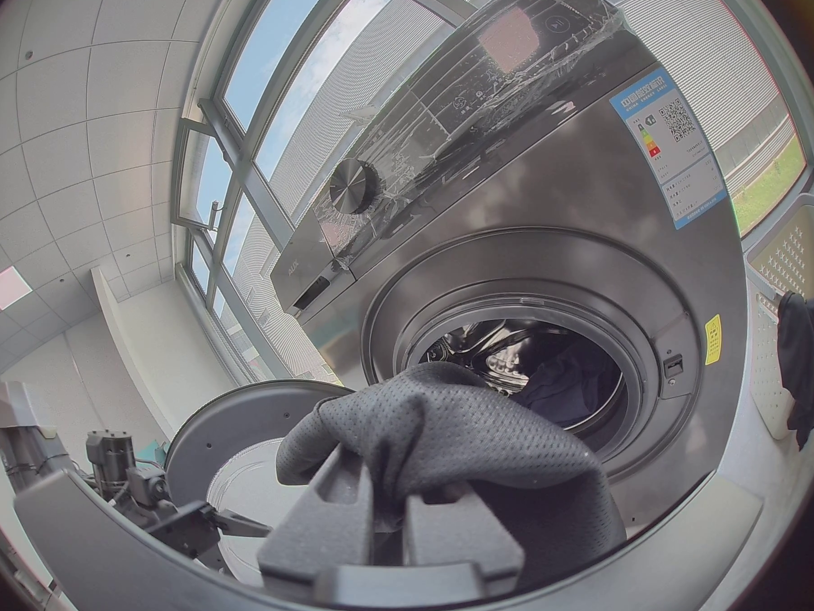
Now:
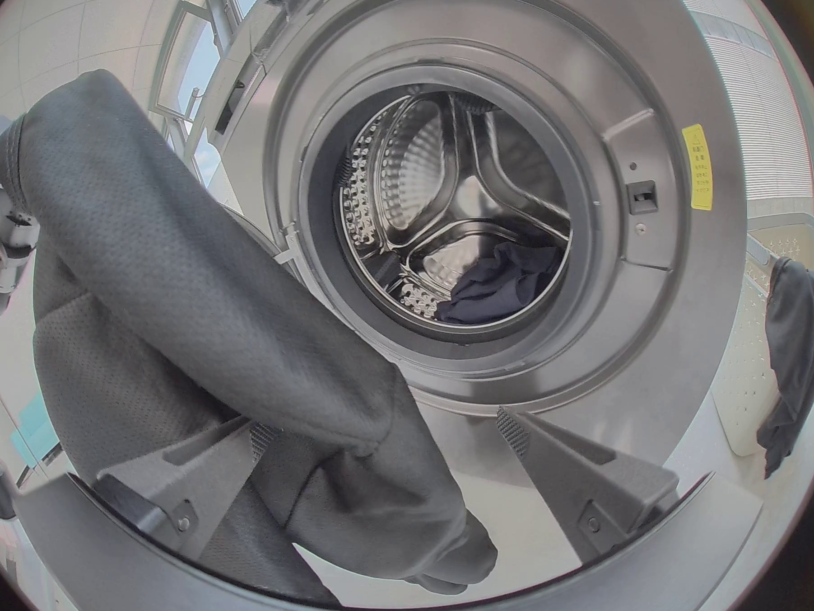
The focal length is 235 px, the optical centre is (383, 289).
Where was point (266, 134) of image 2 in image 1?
[361, 327]
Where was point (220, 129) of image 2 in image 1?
[300, 306]
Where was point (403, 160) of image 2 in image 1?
hidden
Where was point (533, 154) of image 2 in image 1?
hidden
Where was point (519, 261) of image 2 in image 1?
[578, 363]
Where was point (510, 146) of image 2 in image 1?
hidden
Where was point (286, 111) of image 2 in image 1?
[382, 312]
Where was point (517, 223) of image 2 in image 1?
hidden
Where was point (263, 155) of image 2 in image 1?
[359, 341]
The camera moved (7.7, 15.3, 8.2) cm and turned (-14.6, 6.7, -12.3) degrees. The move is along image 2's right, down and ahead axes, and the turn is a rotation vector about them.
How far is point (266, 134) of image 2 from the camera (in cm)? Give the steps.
In image 1: (361, 327)
Lens distortion: too large to triangulate
Estimated depth ≈ 24.3 cm
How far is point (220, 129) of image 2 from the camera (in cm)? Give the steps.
In image 1: (300, 306)
Lens distortion: too large to triangulate
Estimated depth ≈ 28.4 cm
